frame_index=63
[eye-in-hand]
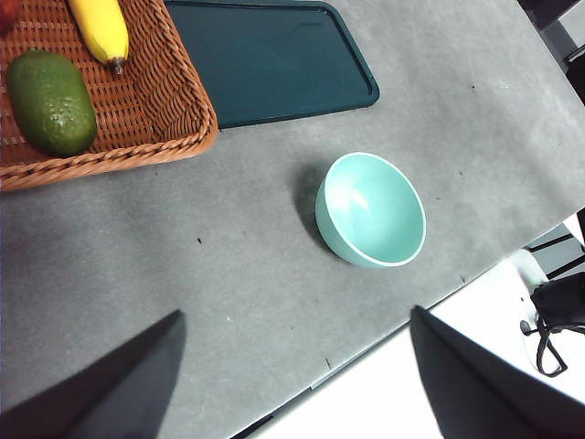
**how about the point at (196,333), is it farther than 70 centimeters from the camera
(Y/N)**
N.

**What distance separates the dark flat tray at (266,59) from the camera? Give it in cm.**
48.5 centimeters.

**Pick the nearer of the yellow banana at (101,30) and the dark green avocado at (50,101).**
The dark green avocado.

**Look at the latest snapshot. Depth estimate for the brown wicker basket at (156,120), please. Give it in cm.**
36.9 centimeters.

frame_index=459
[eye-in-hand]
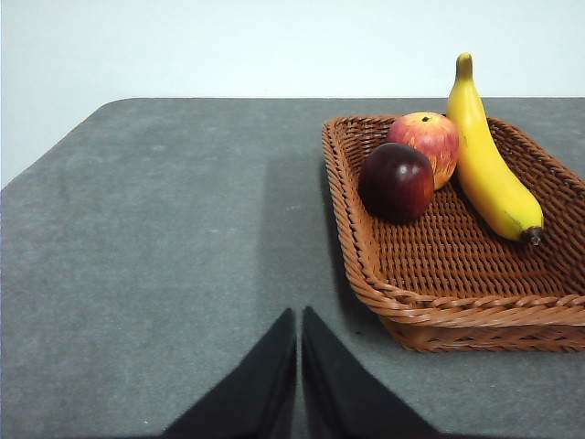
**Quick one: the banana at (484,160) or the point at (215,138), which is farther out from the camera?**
The point at (215,138).

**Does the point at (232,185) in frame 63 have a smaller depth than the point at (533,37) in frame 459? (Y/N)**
Y.

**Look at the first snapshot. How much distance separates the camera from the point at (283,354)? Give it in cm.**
35.8 centimeters.

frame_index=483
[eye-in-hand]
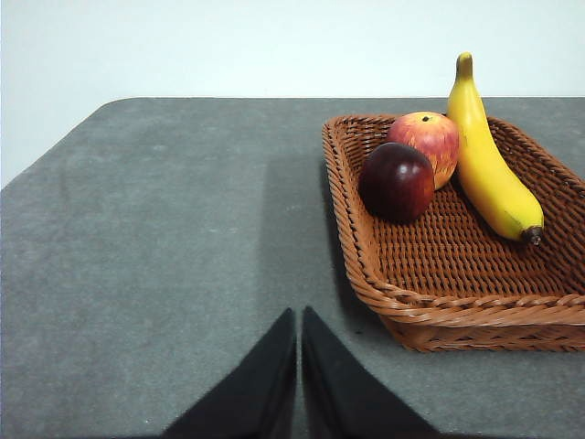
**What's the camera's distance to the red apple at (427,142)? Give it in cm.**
36.7 centimeters.

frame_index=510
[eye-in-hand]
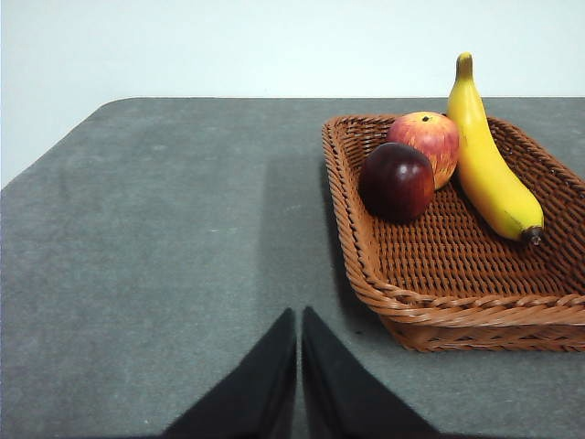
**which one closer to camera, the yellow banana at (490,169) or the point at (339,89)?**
The yellow banana at (490,169).

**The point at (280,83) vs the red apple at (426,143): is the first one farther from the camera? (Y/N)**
Y.

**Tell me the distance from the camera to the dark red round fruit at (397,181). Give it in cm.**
33.2 centimeters.

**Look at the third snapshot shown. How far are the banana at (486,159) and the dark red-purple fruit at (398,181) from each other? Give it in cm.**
9.9 centimeters.

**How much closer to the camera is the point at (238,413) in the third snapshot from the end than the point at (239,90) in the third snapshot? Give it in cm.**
61.8 centimeters.

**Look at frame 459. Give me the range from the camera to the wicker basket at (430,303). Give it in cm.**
20.8 centimeters.

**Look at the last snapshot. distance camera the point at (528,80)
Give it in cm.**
70.6 centimeters.

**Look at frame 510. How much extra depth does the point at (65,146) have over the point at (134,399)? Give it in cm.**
28.9 centimeters.

